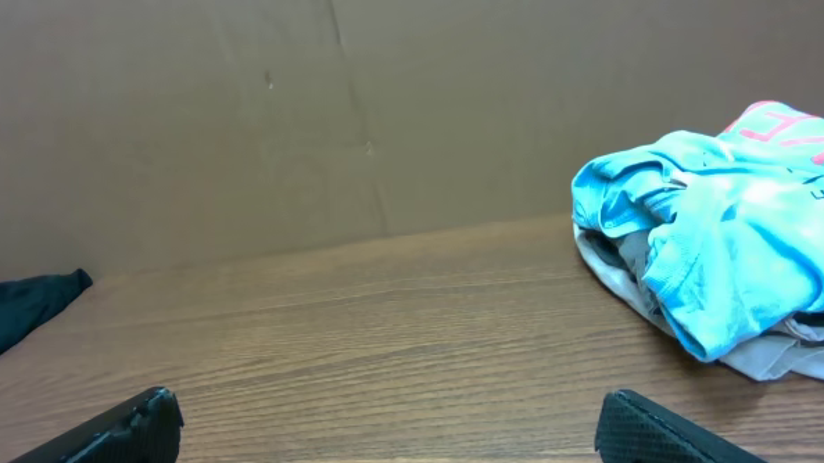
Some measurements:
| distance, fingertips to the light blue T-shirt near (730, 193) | 318 mm |
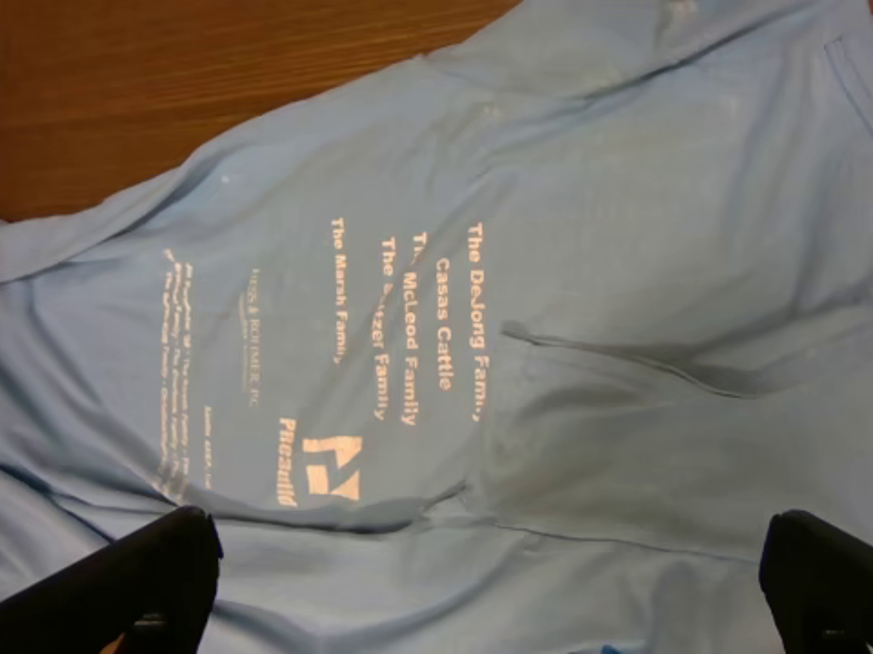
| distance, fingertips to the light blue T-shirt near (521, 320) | 238 mm |
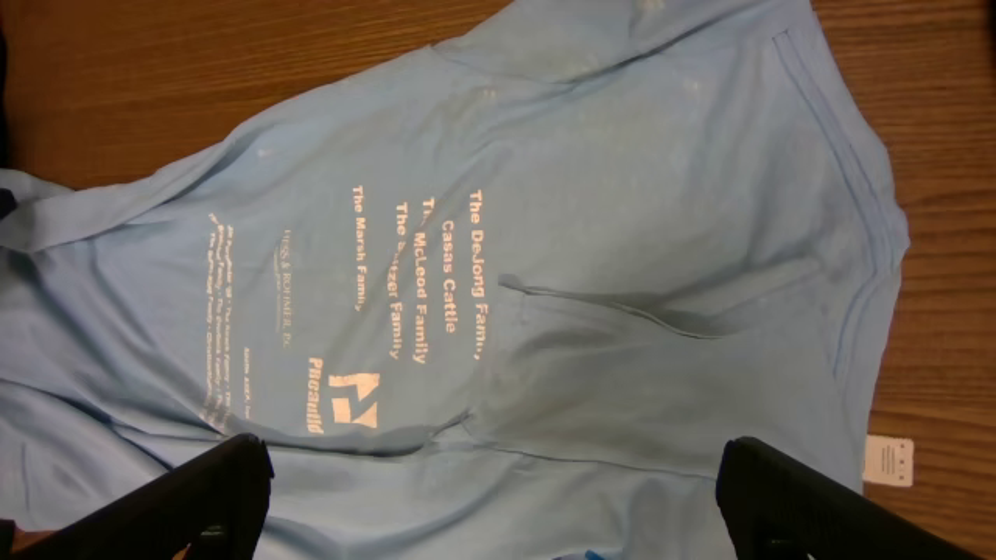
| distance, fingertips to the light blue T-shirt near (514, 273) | 238 mm |
